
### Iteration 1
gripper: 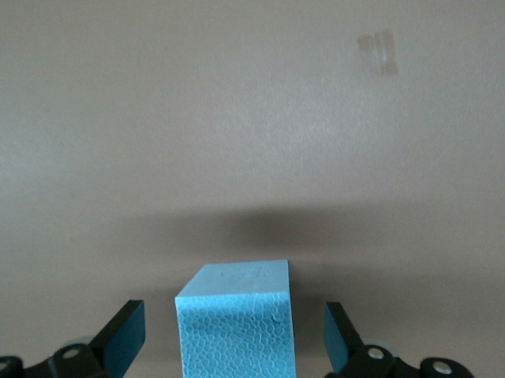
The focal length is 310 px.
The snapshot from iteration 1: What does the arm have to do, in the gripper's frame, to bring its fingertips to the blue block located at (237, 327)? The fingertips will meet the blue block located at (237, 327) after a gripper-frame move of 0.2 centimetres to the right, 0.2 centimetres down and 1.6 centimetres back.

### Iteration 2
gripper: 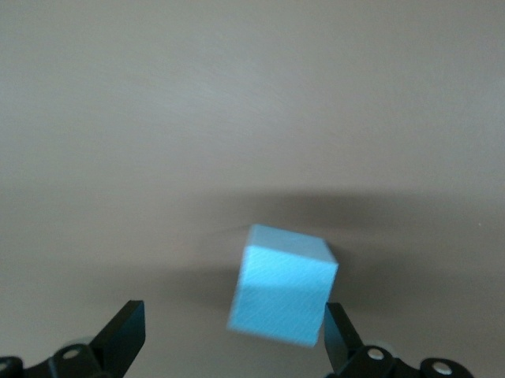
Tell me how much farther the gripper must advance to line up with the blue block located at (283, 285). Moving straight along its axis, the tool tip reaches the level of the blue block located at (283, 285) after 2.1 centimetres.
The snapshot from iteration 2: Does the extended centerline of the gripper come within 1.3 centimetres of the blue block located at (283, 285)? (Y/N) N.
